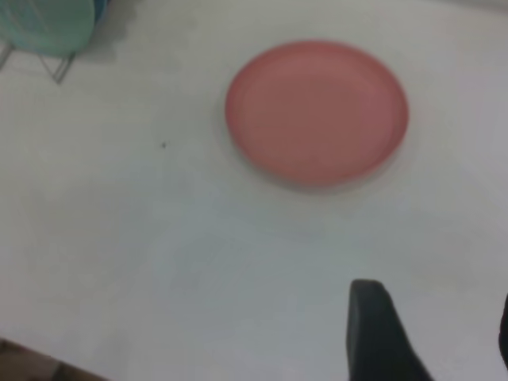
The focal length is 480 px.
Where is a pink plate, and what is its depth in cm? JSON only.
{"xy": [318, 114], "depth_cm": 53.9}
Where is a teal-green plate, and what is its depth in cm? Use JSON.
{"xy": [44, 27], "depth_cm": 56.9}
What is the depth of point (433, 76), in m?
0.566
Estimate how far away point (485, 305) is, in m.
0.432
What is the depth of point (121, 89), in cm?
57.9
